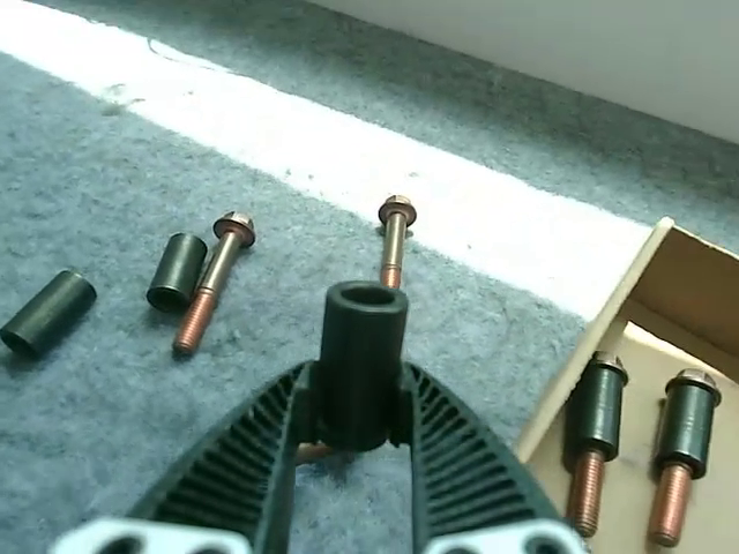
What depth does the camera see the point at (685, 338) at? Roughly is fine. Tell me briefly. Depth: 25 centimetres.
Which of the point at (164, 46) or the point at (308, 491) is the shorter distance from the camera? Tell me briefly. The nearer one is the point at (308, 491).
does the camera sit more than 20 centimetres from the point at (388, 52) Yes.
the depth at the point at (164, 65)? Roughly is fine. Tell me briefly. The camera is 36 centimetres from the point at (164, 65).
How far does the point at (561, 107) lie from the point of view of this shot? Roughly is fine. Tell me briefly. 39 centimetres or so.
Say the depth of the point at (259, 90). Roughly is fine. Tell me briefly. The camera is 35 centimetres from the point at (259, 90).
What's the straight distance from the point at (388, 52) over to the point at (685, 338)? Roughly is fine. Tell me briefly. Best guess: 30 centimetres.
